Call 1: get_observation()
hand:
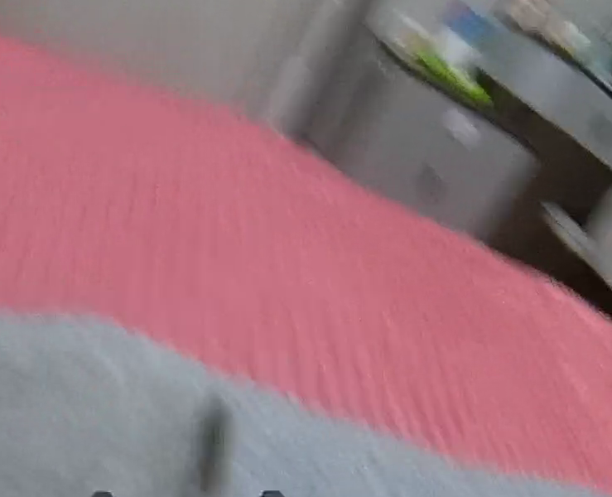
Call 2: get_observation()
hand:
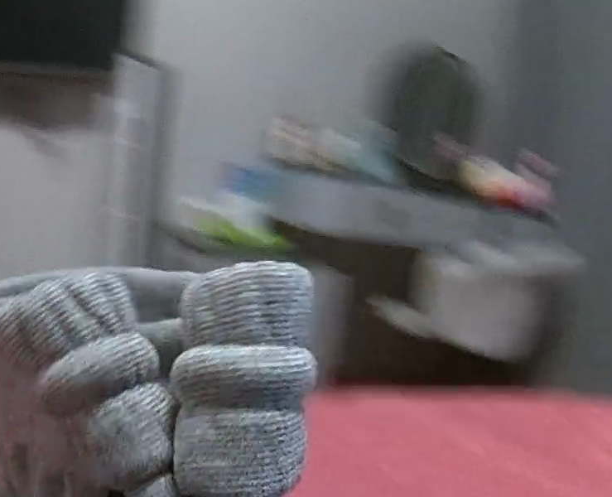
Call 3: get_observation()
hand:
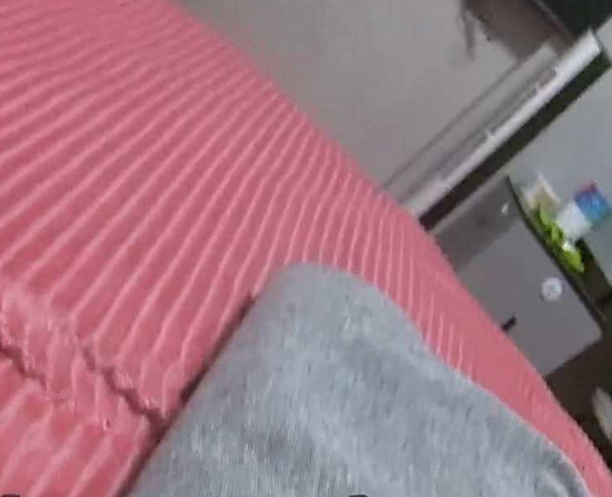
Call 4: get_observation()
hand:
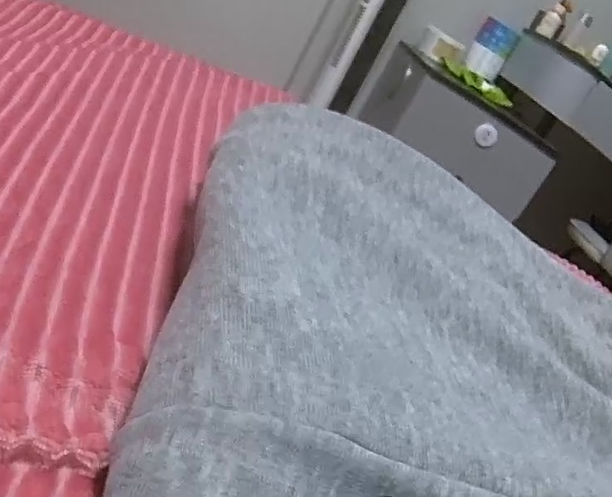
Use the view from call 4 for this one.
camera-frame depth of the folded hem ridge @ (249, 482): 14 cm
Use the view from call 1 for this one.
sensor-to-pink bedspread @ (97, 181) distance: 35 cm
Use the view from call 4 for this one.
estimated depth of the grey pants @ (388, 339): 21 cm
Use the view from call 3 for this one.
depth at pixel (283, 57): 193 cm
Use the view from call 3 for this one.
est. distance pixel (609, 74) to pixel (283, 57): 102 cm
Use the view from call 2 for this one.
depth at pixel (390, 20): 203 cm
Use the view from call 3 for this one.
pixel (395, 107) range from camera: 193 cm
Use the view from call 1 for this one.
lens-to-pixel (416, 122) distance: 141 cm
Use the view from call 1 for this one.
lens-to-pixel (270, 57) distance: 179 cm
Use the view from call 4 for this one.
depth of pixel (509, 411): 22 cm
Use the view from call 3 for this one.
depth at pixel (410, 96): 191 cm
